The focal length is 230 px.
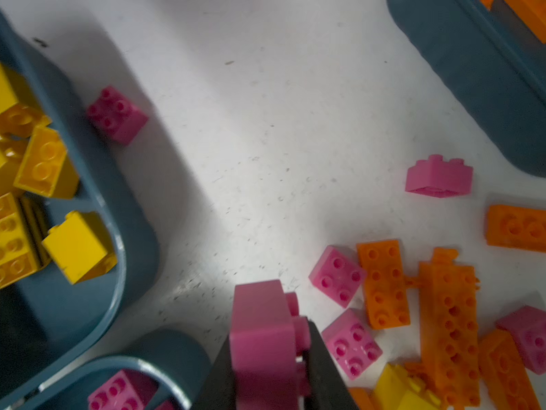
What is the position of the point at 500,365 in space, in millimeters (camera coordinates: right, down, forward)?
(170, 112, 173)

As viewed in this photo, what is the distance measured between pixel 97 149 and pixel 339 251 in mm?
205

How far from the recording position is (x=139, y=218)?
0.180 meters

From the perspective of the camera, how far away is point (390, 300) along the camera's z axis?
0.601ft

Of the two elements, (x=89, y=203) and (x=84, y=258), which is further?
(x=89, y=203)

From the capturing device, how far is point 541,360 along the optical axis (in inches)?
6.66

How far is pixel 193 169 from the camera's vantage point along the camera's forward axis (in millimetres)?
204

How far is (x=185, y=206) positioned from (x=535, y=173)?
0.290 meters

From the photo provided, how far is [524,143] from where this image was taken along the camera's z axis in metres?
0.171

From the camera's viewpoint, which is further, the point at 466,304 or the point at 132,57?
the point at 132,57

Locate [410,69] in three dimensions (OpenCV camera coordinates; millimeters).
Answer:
(124, -114, 204)

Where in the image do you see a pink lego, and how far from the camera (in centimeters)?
(262, 330), 6.9 centimeters

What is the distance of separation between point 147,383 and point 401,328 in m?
0.212

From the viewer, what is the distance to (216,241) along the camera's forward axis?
0.655ft

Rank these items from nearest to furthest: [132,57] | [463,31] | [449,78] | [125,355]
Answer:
[125,355], [463,31], [449,78], [132,57]

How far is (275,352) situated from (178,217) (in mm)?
159

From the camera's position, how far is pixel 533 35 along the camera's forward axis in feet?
0.656

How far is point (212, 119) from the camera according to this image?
0.675ft
